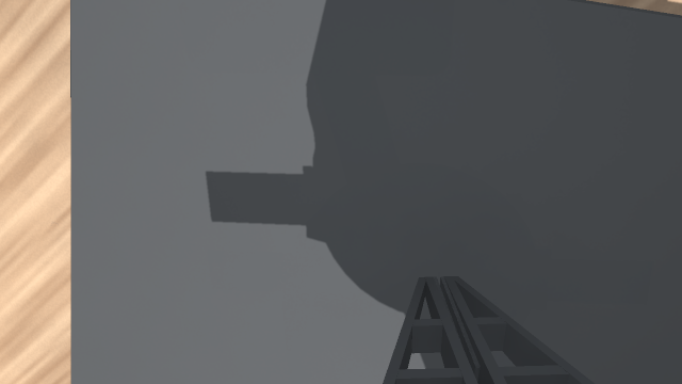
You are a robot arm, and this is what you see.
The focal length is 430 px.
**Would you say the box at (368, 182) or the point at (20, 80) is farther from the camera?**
The point at (20, 80)

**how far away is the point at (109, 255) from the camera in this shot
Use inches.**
5.2 inches

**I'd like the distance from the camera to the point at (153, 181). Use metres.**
0.124 metres

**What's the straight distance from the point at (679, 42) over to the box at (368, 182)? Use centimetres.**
8.1 centimetres

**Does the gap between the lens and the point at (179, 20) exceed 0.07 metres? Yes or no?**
Yes

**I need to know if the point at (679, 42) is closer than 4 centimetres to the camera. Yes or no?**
No

